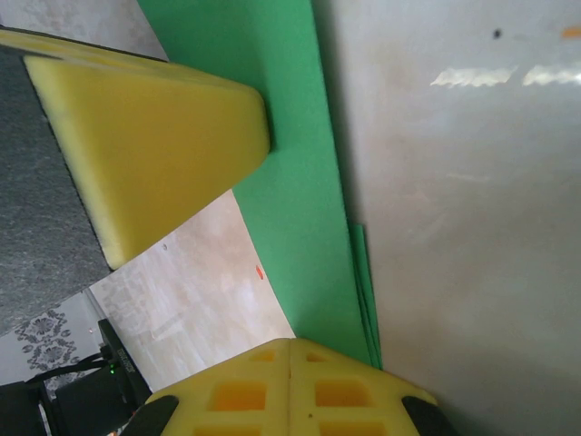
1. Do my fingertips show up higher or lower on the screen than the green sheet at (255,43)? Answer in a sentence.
The fingertips are lower in the 2D image.
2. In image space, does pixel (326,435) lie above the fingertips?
No.
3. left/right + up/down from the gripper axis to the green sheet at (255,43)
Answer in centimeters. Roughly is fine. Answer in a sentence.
The sideways and vertical offset from the gripper's axis to the green sheet at (255,43) is 1 centimeter left and 7 centimeters up.
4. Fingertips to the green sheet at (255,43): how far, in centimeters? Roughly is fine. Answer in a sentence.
The Euclidean distance from the gripper fingertips to the green sheet at (255,43) is 7 centimeters.
